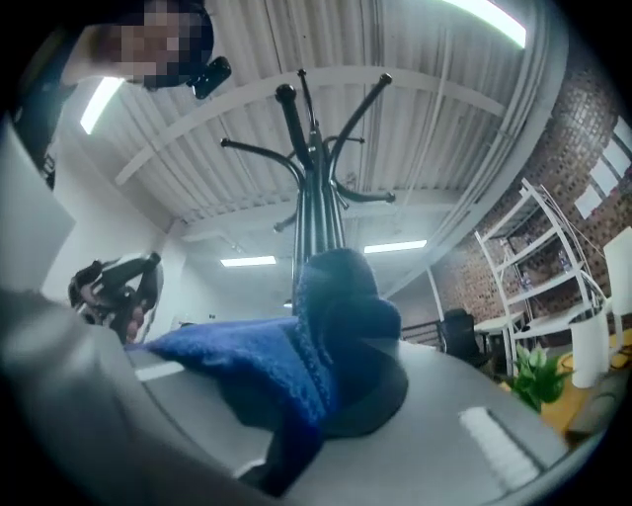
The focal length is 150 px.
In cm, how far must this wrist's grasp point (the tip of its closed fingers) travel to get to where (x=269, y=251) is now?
386.6

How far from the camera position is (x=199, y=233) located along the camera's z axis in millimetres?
2370

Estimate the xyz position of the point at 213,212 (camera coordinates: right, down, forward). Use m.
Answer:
(-1.969, -0.676, 2.400)

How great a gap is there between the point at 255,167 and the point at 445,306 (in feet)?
15.617

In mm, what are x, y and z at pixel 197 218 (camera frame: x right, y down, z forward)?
(-2447, -611, 2487)

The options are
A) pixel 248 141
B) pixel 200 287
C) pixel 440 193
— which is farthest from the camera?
pixel 200 287

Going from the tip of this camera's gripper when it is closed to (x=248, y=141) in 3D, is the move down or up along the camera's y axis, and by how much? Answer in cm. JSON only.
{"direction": "up", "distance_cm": 131.0}

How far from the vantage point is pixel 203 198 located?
207.4cm

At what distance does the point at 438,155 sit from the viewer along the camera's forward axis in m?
1.557

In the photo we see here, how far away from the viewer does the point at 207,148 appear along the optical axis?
138.9 cm

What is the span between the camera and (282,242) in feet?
11.204

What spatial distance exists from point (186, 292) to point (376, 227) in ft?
14.344

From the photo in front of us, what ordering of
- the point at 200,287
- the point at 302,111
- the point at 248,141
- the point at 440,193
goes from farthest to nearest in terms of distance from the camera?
1. the point at 200,287
2. the point at 440,193
3. the point at 248,141
4. the point at 302,111

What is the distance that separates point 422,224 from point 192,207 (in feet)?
14.959

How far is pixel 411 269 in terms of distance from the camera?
4443mm

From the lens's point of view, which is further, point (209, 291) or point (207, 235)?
point (209, 291)

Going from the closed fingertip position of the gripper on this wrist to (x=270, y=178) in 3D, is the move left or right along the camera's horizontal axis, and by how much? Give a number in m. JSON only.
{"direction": "left", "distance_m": 0.687}

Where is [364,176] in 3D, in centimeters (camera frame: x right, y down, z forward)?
(64.7, -104.1, 196.1)

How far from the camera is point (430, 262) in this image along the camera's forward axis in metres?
3.448

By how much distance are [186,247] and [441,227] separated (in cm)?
533.5

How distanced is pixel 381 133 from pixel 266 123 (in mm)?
1305

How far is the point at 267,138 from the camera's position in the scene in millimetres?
1434

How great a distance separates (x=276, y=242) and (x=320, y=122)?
8.572 feet

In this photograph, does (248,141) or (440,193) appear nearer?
(248,141)

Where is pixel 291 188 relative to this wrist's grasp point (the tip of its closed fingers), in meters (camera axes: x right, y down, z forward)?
(-0.405, -0.958, 1.996)

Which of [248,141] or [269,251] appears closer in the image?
[248,141]

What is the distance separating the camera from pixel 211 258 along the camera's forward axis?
347.8 cm
